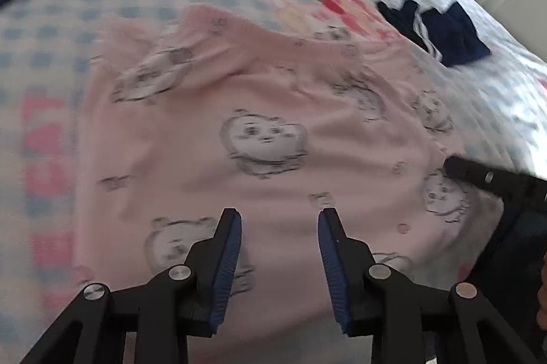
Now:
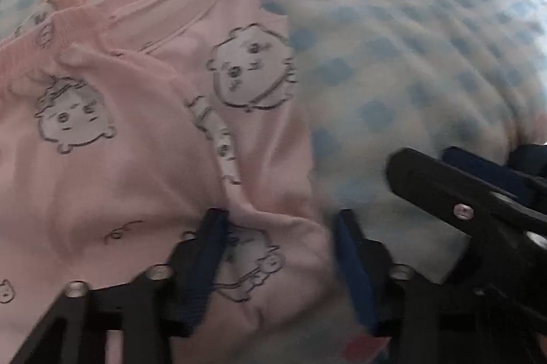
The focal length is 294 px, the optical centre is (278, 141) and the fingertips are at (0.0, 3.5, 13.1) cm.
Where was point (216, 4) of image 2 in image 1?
[412, 74]
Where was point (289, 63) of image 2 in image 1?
[448, 114]
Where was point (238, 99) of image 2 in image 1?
[430, 125]
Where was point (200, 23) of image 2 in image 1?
[405, 82]
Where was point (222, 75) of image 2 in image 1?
[422, 111]
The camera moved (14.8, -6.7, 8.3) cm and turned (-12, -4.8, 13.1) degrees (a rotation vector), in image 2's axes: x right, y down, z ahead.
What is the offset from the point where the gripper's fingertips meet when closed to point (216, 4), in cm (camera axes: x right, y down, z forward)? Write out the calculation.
Same point in image 1: (412, 74)
Lens distortion: too large to triangulate
Estimated depth: about 13.1 cm
Right of the camera: about -3.0 cm
Down from the camera: about -6.8 cm
From the fingertips = (right, down, depth) - fingertips = (-3.0, -6.8, 13.1) - (0.0, 3.5, 13.1) = (-3.0, -10.3, 0.0) cm
Between the fingers? no
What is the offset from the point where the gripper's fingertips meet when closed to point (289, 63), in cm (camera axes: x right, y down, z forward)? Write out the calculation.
Same point in image 1: (448, 114)
Lens distortion: too large to triangulate
Estimated depth: about 12.3 cm
Right of the camera = (x - centre x) * depth / focal length = (289 - 278) * 12.3 / 294 = 0.5 cm
Down from the camera = (y - centre y) * depth / focal length = (63 - 141) * 12.3 / 294 = -3.3 cm
From the fingertips = (right, down, depth) - fingertips = (0.5, -3.3, 12.3) - (0.0, 3.5, 13.1) = (0.5, -6.8, -0.8) cm
Between the fingers? no
